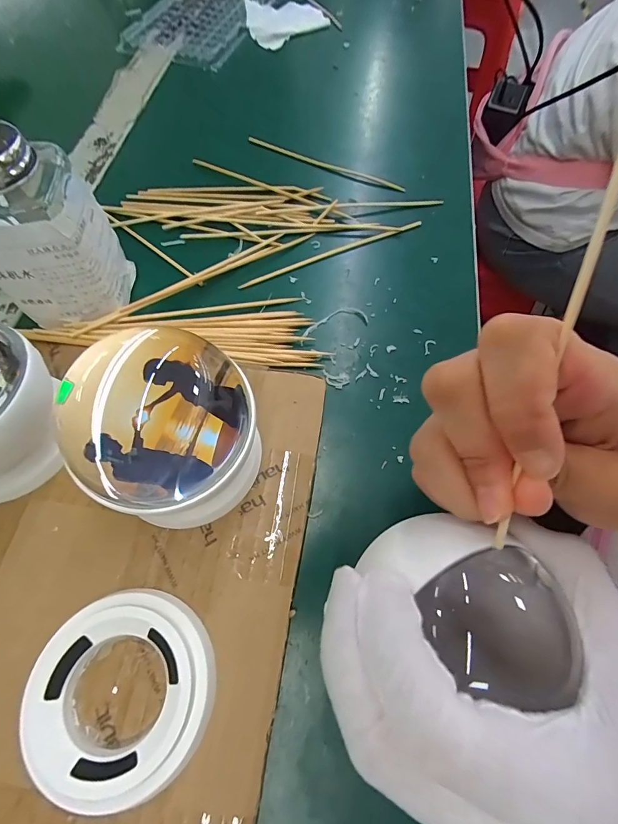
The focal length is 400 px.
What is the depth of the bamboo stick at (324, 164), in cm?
32.9
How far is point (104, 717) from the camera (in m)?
0.151
